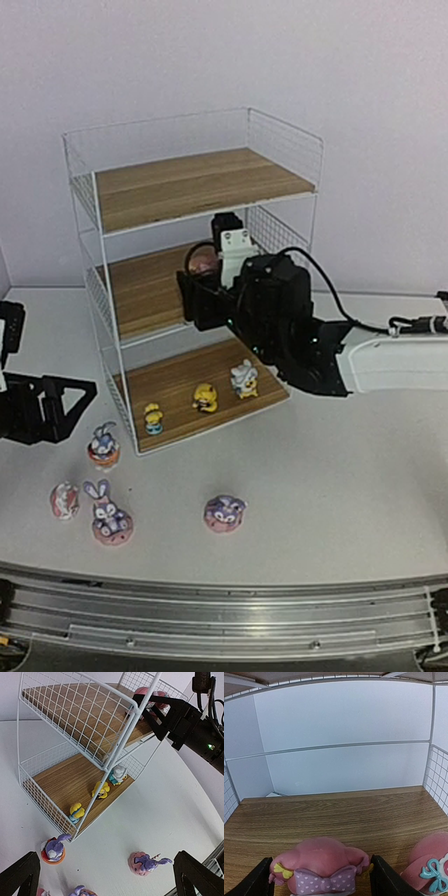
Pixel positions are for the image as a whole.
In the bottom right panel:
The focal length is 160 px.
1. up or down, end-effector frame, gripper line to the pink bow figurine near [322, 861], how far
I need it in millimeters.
up 23 millimeters
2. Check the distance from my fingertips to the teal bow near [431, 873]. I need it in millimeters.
65 millimeters
